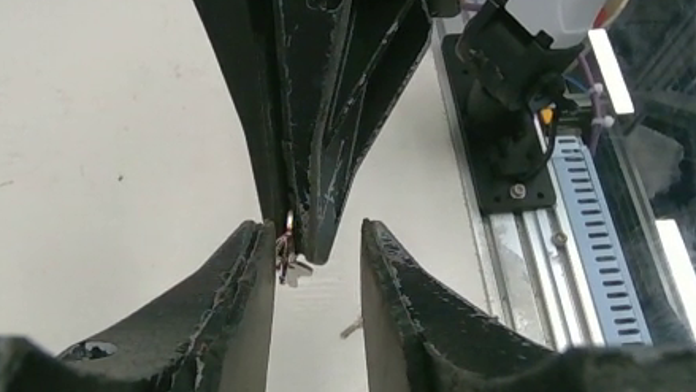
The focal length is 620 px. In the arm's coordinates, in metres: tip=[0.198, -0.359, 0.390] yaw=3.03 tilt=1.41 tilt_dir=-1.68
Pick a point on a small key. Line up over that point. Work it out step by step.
Small key: pixel (289, 269)
Where the gripper would land: (317, 269)
Error right in the image ≈ -0.007 m
Error up in the image ≈ 0.003 m
Image right, in the arm's axes = (cos(yaw), sin(yaw)) = (cos(3.03), sin(3.03)) = (-0.994, 0.111)
Image up, in the arm's axes = (-sin(yaw), cos(yaw)) = (-0.111, -0.994)
Move = error right × image right + error up × image up = -0.007 × (-0.994, 0.111) + 0.003 × (-0.111, -0.994) = (0.007, -0.004) m
Target = tip + move = (0.198, -0.359) + (0.007, -0.004) = (0.205, -0.363) m
Length of the move = √(0.007² + (-0.004)²) = 0.008 m
Lined up before the move (within 0.02 m)? 0.008 < 0.02, so yes
